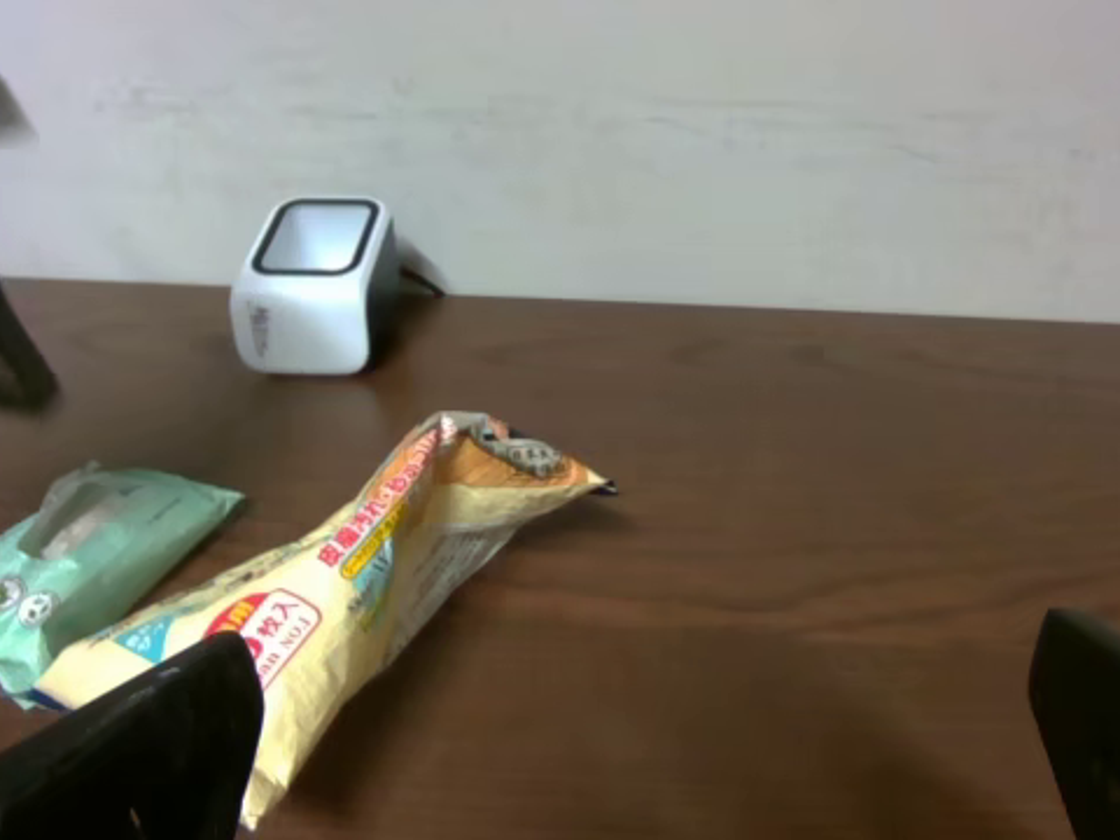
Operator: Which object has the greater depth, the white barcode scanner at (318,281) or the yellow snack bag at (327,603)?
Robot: the white barcode scanner
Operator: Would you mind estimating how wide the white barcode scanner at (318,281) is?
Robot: around 10.5 centimetres
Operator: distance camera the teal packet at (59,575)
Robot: around 29.0 centimetres
